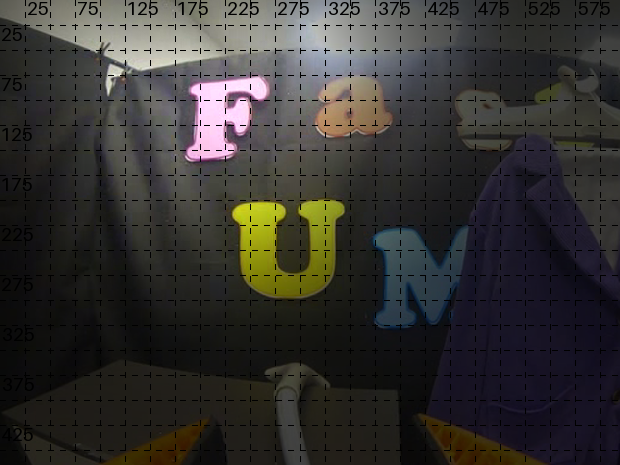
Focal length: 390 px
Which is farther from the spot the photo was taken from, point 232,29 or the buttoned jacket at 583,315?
point 232,29
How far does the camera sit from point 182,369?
103.4 cm
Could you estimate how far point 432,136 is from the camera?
107.0 cm
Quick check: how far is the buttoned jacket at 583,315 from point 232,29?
277.8 cm
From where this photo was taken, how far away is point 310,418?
47.6 cm
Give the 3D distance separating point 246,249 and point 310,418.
66.8 cm
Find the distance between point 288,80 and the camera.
113.8 cm
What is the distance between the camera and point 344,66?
112.8 cm
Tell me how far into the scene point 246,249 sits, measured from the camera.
107.8 cm
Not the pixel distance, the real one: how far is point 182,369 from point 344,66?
114.8 cm
